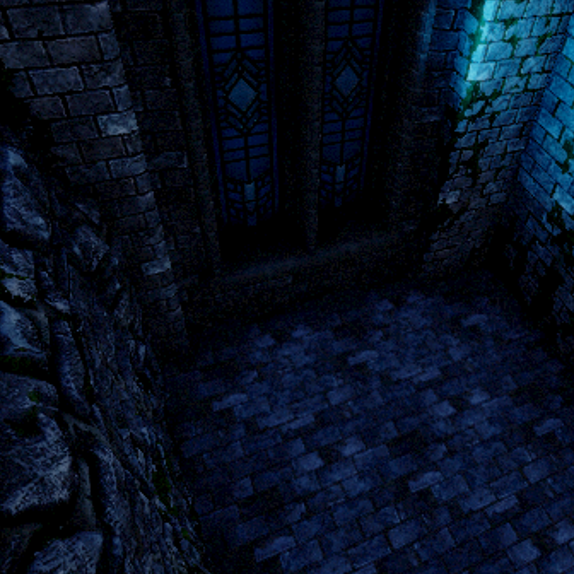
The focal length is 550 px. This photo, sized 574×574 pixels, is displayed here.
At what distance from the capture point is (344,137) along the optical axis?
552 centimetres

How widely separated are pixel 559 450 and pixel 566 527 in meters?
0.75

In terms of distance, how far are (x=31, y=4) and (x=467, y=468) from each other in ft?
16.8

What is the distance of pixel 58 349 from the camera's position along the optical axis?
2989 mm

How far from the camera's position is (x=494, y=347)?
244 inches

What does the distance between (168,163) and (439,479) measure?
3836mm

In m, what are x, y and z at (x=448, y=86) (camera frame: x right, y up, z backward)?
(1.56, 1.94, -4.98)

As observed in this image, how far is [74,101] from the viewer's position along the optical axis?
150 inches

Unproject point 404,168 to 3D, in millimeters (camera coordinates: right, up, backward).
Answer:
(1220, 1224, -5432)

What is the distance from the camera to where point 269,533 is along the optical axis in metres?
5.04

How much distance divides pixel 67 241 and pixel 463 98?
352 centimetres

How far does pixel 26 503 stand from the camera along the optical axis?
2168 millimetres

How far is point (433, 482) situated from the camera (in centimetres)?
523

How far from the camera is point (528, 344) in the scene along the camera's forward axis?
6.20 meters

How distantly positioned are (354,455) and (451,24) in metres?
4.13

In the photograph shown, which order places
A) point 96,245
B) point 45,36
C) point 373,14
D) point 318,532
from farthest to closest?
point 318,532 → point 373,14 → point 96,245 → point 45,36

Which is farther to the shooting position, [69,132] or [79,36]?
[69,132]

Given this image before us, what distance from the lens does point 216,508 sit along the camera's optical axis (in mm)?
5208

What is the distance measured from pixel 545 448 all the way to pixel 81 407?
456 cm

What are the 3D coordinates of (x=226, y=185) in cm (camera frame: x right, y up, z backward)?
(-56, 102, -553)

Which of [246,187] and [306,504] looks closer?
[306,504]

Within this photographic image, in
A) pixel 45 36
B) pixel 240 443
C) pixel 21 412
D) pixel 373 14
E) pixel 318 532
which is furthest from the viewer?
pixel 240 443

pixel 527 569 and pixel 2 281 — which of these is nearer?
pixel 2 281
